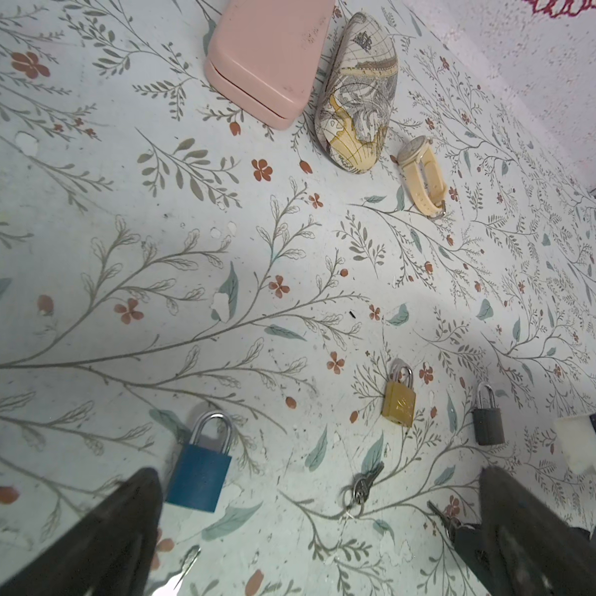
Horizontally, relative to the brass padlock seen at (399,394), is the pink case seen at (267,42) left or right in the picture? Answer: left
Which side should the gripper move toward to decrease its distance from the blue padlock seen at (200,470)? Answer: left
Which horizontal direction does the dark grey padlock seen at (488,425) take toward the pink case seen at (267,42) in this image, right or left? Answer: left
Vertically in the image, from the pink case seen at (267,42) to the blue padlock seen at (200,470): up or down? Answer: down
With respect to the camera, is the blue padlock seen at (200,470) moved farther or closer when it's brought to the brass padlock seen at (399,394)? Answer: farther
